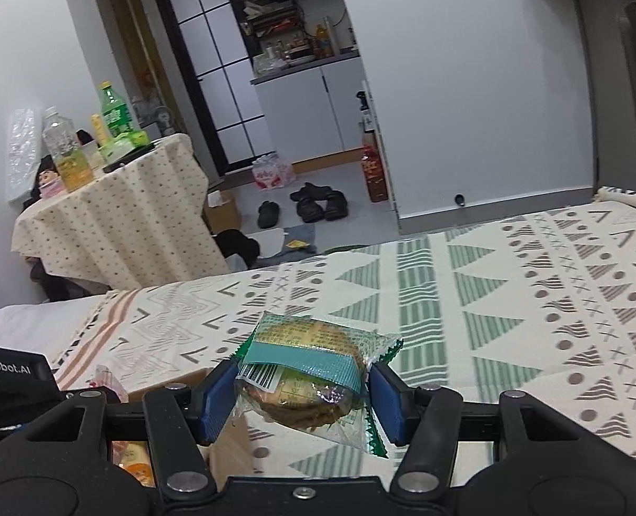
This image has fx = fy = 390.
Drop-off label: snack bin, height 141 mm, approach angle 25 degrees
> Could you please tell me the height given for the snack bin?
The height given for the snack bin is 141 mm.
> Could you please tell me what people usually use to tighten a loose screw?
A screwdriver
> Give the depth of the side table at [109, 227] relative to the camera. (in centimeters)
Looks like 84.2 centimeters.
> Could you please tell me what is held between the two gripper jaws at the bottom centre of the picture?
A packaged baked snack
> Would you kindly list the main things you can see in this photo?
I can see a gripper holding a wrapped snack, a patterned bed cover, a cloth-covered table with bottles, some dark shoes on the floor, and a counter in the background.
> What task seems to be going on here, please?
The gripper seems to be picking up or moving a wrapped snack above a bed.
